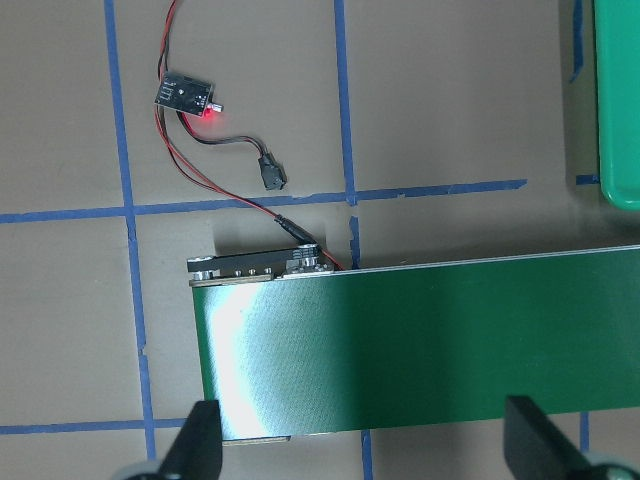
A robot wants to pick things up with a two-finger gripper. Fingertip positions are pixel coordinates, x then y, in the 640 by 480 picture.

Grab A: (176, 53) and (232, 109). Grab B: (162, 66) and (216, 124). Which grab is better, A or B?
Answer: B

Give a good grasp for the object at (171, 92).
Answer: [[183, 124], [197, 71]]

